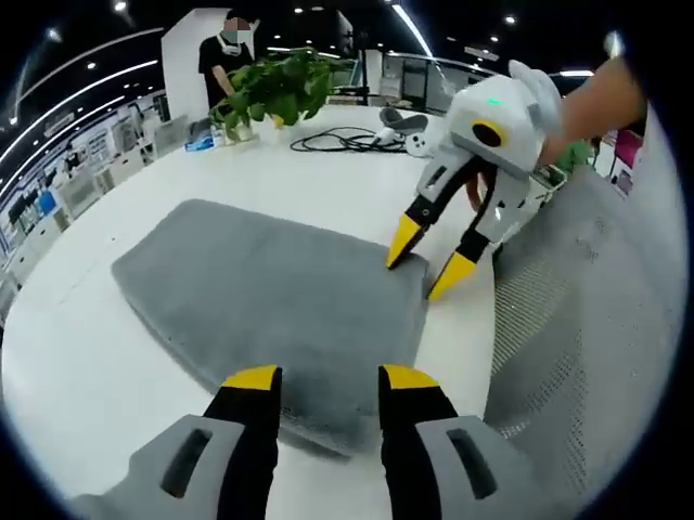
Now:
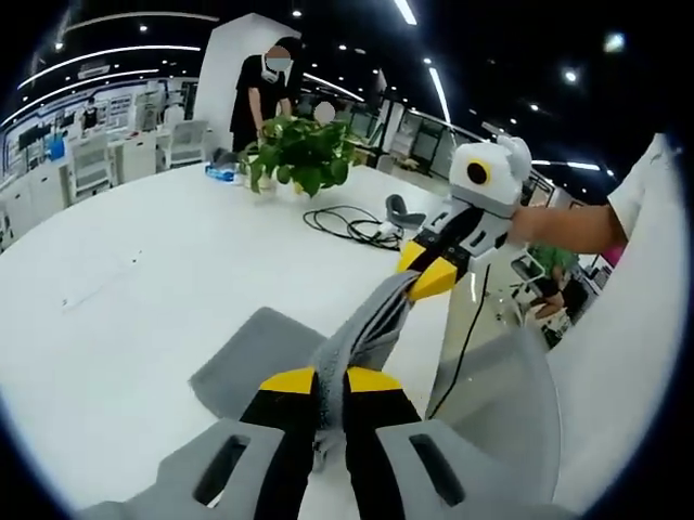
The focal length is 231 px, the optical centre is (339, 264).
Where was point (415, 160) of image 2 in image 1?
[408, 100]
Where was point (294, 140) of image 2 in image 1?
[259, 76]
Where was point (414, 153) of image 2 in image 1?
[405, 93]
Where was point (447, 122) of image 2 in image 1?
[429, 57]
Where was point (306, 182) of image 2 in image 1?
[284, 113]
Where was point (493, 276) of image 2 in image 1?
hidden
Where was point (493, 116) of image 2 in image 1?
[475, 40]
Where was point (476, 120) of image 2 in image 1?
[458, 47]
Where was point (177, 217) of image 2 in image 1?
[158, 189]
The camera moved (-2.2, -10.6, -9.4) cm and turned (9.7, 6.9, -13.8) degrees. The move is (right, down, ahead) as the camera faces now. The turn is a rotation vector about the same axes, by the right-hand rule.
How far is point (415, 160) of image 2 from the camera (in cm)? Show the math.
Same point in image 1: (408, 100)
Lens distortion: too large to triangulate
Depth by eye ≈ 586.7 cm
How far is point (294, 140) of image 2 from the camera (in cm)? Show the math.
Same point in image 1: (259, 76)
Lens distortion: too large to triangulate
Depth by eye ≈ 58.3 cm
